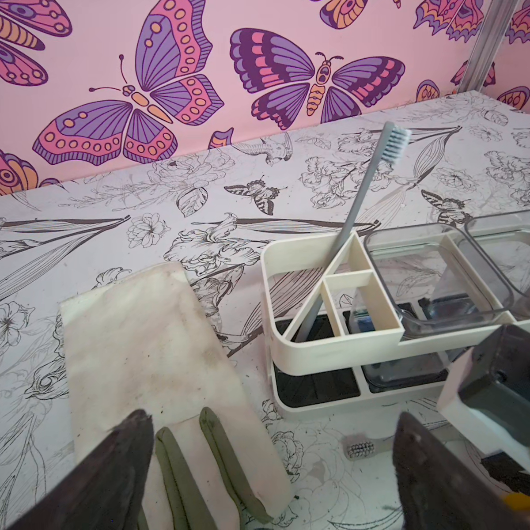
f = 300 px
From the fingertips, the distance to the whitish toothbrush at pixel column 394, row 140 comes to 16 cm.
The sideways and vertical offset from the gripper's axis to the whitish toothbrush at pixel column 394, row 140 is 7 cm to the right and 7 cm up.
